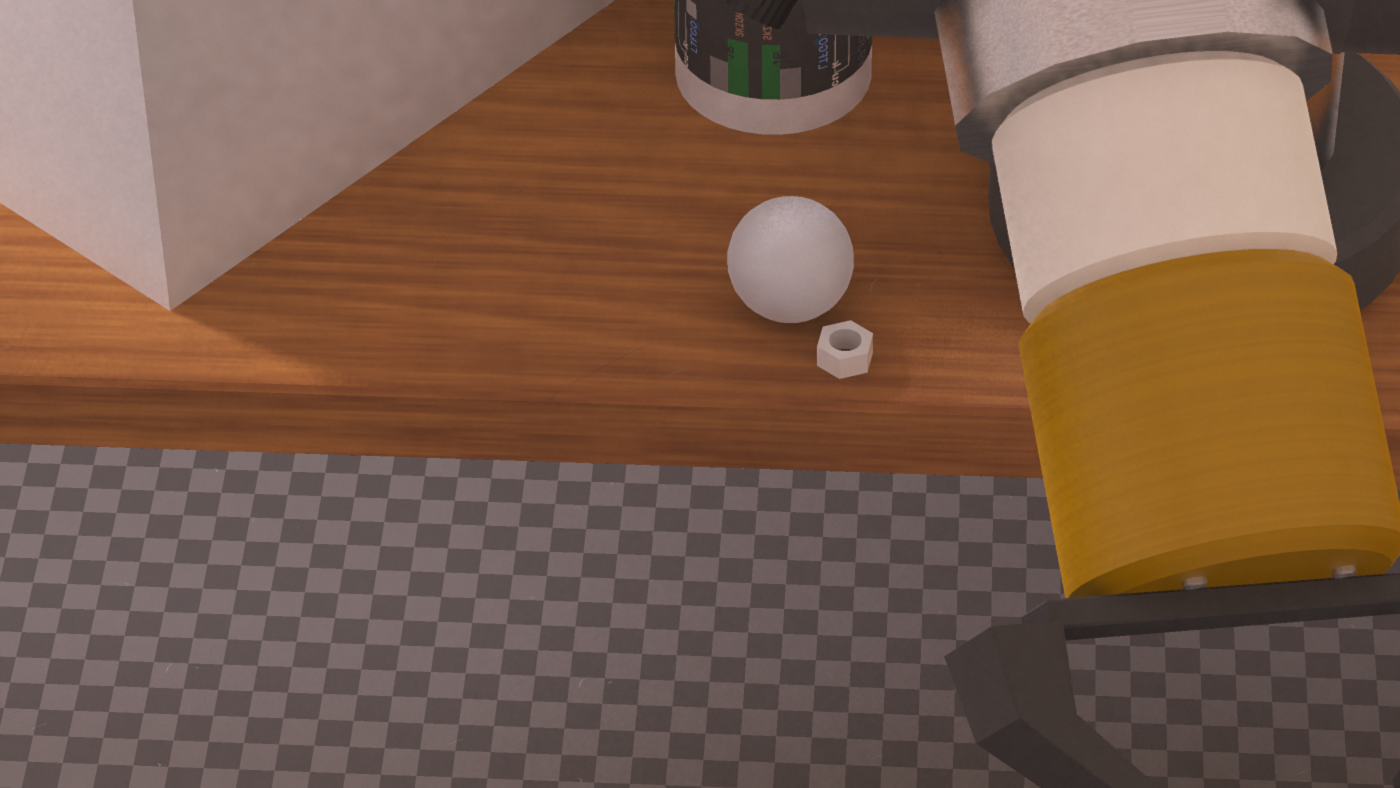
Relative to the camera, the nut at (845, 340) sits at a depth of 144 cm.
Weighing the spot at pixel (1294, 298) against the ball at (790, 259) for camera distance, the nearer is the spot at pixel (1294, 298).
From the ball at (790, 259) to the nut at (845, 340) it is 3 cm.
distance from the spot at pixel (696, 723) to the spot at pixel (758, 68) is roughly 85 cm
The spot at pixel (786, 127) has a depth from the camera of 151 cm.
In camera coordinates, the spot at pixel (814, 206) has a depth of 143 cm.
